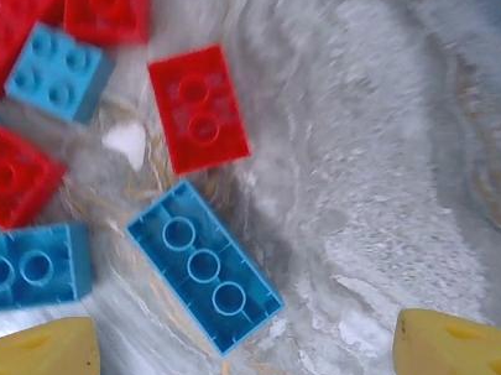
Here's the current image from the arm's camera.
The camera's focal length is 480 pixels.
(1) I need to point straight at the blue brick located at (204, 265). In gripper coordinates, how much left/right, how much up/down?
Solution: 15mm left / 51mm down.
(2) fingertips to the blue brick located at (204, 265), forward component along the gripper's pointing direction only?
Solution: 86mm.
